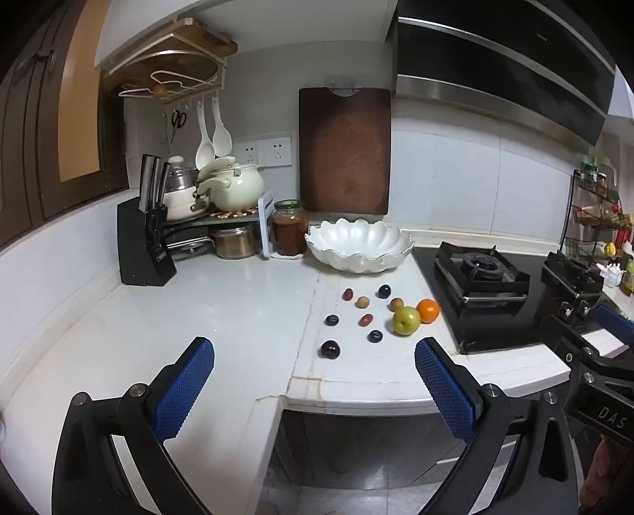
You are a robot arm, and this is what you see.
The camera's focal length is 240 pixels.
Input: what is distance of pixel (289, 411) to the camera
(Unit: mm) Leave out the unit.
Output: 305
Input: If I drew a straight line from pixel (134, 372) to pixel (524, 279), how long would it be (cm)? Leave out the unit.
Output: 81.2
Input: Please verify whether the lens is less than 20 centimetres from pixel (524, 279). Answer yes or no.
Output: No
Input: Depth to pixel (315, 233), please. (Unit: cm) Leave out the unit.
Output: 68.1
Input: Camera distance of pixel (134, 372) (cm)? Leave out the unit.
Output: 29.2
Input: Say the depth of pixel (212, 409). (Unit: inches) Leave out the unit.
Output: 10.2
